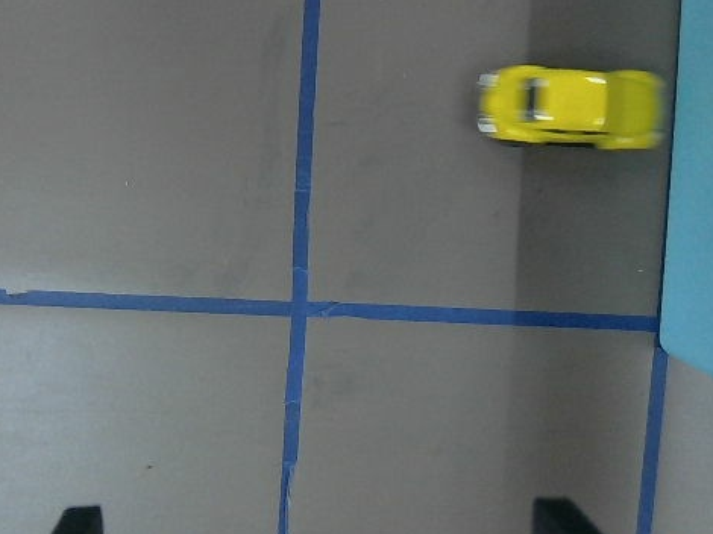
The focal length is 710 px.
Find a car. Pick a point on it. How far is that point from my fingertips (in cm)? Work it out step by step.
Where the fingertips would meet: pixel (312, 516), depth: about 16.0 cm
Car: pixel (533, 103), depth: about 42.3 cm
Forward = object depth - fingertip depth = 42.3 - 16.0 = 26.3 cm
Right of the fingertips: about 15.1 cm
Down from the fingertips: about -15.3 cm
Straight-line distance = sqrt(forward^2 + right^2 + down^2) = sqrt(26.3^2 + 15.1^2 + (-15.3)^2) = 34.0 cm
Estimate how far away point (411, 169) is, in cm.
45.3
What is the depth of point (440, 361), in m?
0.462
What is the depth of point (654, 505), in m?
0.469
